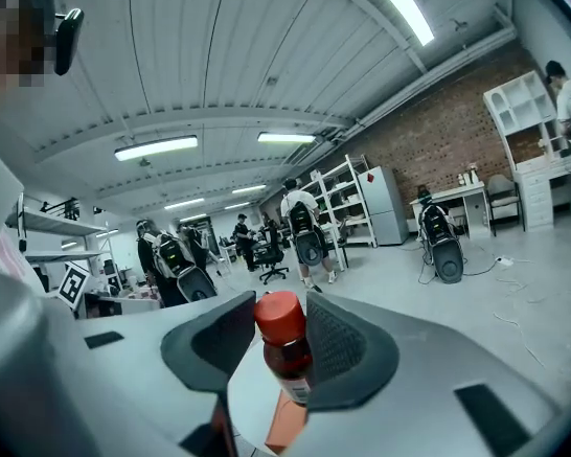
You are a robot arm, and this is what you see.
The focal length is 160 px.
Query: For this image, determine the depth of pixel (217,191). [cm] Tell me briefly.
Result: From the lens, pixel (217,191) is about 514.7 cm away.
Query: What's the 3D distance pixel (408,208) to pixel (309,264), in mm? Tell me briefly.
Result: The vector from pixel (408,208) to pixel (309,264) has a length of 2574 mm.
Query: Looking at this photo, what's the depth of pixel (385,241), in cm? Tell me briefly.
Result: Pixel (385,241) has a depth from the camera of 294.5 cm.
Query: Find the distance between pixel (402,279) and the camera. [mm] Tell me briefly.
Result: The distance between the lens and pixel (402,279) is 1704 mm.
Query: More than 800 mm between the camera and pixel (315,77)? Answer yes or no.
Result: yes
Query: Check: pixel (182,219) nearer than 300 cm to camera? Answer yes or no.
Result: no
